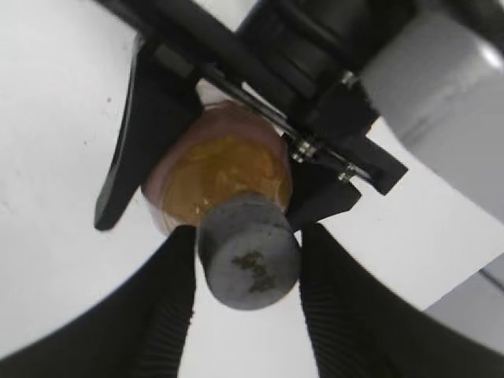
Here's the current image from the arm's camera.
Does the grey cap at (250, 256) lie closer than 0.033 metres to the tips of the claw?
Yes.
